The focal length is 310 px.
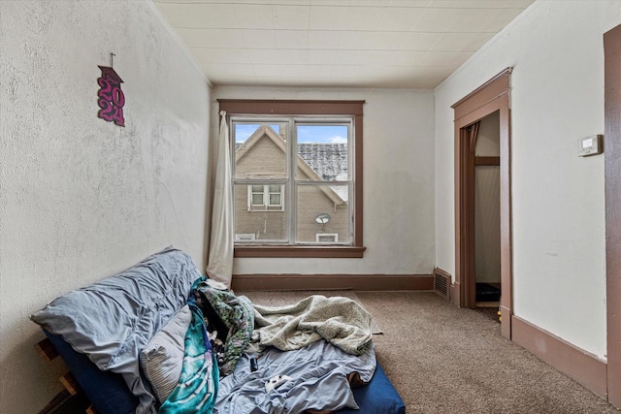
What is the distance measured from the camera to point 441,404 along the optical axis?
165 cm

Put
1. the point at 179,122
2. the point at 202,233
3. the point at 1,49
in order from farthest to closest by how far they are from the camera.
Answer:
the point at 202,233 → the point at 179,122 → the point at 1,49

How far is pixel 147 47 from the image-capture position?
2129 millimetres

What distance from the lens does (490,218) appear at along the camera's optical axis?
3.66m

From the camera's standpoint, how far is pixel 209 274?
353 cm

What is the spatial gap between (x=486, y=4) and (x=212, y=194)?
3.16 meters

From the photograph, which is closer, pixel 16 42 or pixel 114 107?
pixel 16 42

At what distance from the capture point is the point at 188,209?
296cm

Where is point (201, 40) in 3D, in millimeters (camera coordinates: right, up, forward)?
(-951, 1454, 2682)

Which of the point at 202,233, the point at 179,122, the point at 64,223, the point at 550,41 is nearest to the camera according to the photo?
the point at 64,223

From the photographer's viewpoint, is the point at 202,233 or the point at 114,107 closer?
the point at 114,107

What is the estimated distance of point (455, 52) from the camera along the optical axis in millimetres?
2941

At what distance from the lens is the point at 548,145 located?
210 cm

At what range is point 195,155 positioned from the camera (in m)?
3.17

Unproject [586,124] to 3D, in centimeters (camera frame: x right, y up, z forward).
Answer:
(163, 49, 182)

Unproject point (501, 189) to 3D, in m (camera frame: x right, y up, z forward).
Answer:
(1.62, 0.15, 2.61)

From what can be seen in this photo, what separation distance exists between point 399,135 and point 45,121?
3.43 metres

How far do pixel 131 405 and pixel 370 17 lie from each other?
273cm

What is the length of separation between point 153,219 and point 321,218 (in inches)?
83.9

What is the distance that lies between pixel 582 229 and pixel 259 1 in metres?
2.56

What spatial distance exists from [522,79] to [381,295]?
251cm

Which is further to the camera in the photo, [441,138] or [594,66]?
[441,138]

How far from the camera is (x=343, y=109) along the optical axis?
12.5ft
